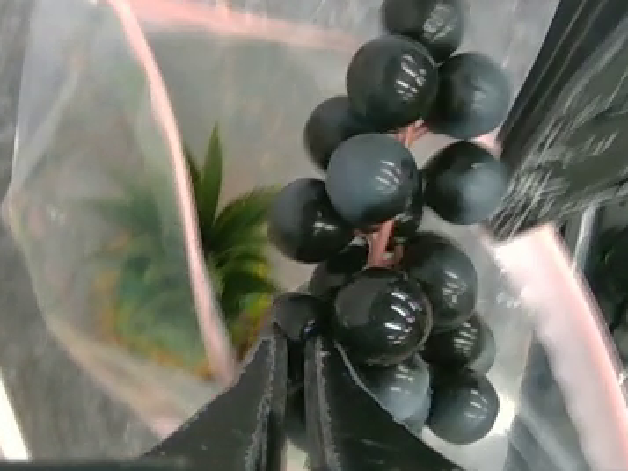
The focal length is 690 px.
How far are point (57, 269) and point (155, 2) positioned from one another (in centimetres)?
20.1

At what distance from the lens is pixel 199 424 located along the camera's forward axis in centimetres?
9.2

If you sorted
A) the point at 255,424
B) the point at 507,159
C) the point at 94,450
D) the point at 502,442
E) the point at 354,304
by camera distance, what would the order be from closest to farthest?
the point at 255,424, the point at 354,304, the point at 507,159, the point at 94,450, the point at 502,442

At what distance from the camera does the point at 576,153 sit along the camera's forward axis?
0.528 ft

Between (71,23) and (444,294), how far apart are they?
400 millimetres

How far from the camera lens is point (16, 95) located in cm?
44.8

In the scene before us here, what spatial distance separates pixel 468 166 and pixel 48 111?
36.8 centimetres

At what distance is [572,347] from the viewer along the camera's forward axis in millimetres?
187

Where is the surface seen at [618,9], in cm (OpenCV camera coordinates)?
(6.2, -4.6, 14.2)

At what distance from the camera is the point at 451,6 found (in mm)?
145

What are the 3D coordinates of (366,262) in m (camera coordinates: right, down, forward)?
(0.011, 0.006, 0.150)

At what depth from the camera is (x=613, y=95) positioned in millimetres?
153

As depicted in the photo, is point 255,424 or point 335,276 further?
point 335,276

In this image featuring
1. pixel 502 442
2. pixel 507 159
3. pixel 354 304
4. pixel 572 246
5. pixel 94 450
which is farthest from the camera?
pixel 572 246

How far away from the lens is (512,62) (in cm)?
55.7

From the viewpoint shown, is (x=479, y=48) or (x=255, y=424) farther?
(x=479, y=48)

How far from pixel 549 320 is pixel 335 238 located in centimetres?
7.7

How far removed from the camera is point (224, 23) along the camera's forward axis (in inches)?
19.54

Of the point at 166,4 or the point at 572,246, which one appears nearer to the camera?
the point at 166,4

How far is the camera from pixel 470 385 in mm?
152

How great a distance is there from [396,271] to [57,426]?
1.105ft

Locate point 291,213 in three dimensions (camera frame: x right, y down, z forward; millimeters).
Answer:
(-5, -5, 146)

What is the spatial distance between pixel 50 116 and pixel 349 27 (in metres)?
0.228
